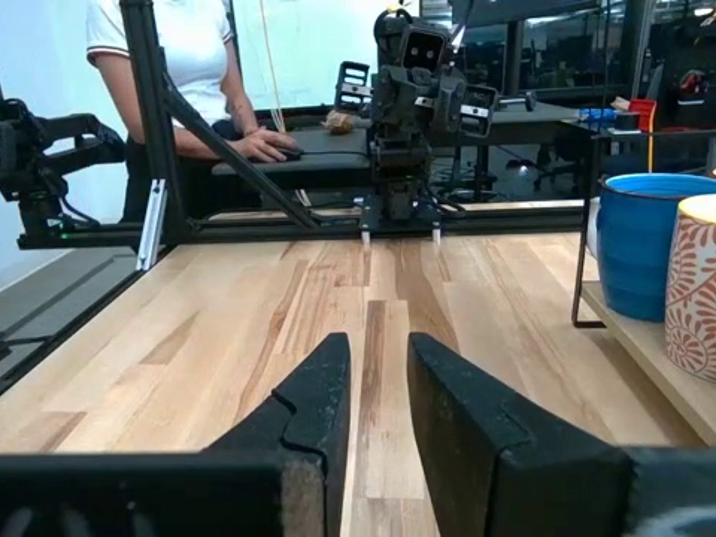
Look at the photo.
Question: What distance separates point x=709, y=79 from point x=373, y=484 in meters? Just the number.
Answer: 3.097

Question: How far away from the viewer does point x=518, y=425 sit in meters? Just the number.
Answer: 0.066

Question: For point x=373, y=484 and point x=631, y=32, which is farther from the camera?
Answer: point x=631, y=32

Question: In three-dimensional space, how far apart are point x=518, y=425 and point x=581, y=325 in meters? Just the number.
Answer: 0.458

